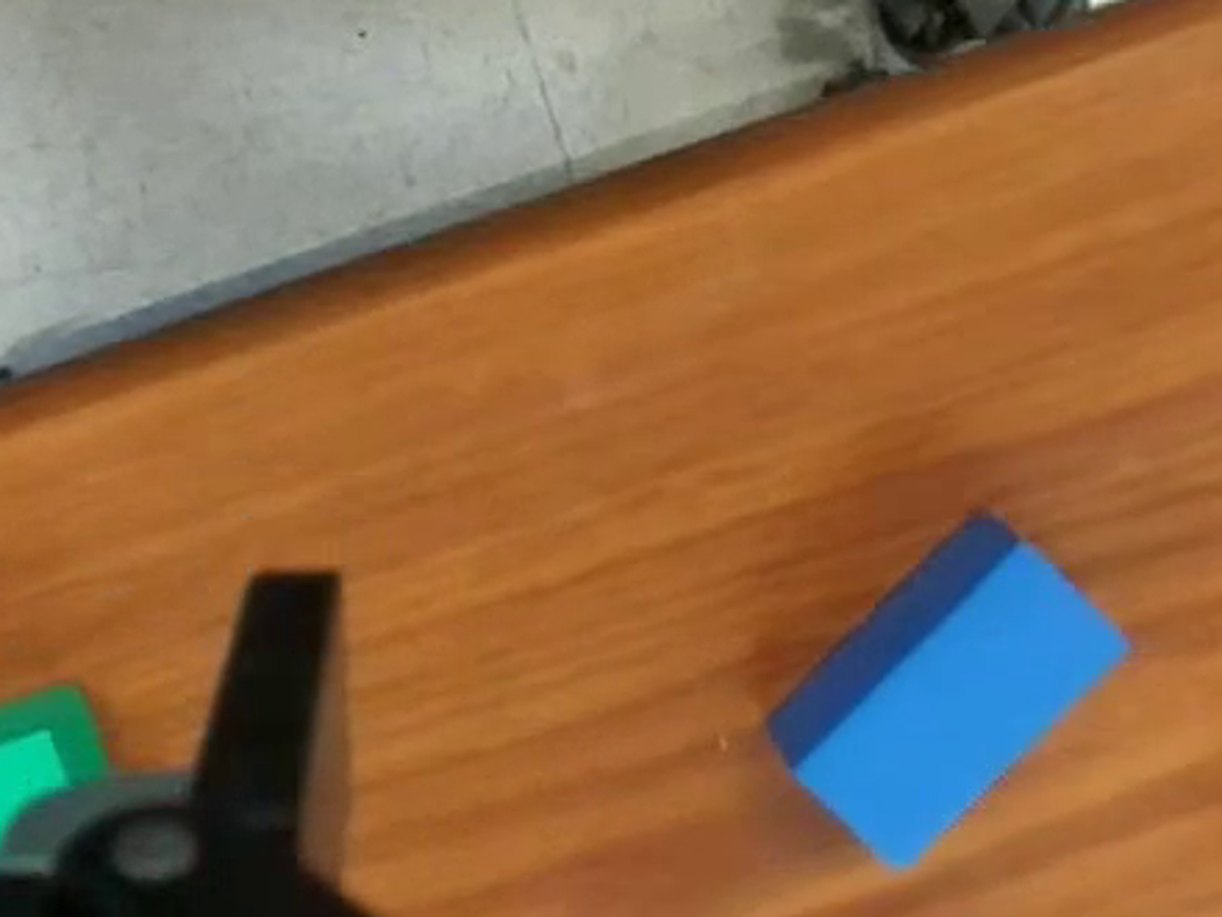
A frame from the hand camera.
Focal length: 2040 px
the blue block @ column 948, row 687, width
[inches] roughly 1.5 inches
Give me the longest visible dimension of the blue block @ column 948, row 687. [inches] roughly 2.4 inches
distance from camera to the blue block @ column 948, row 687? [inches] roughly 14.3 inches
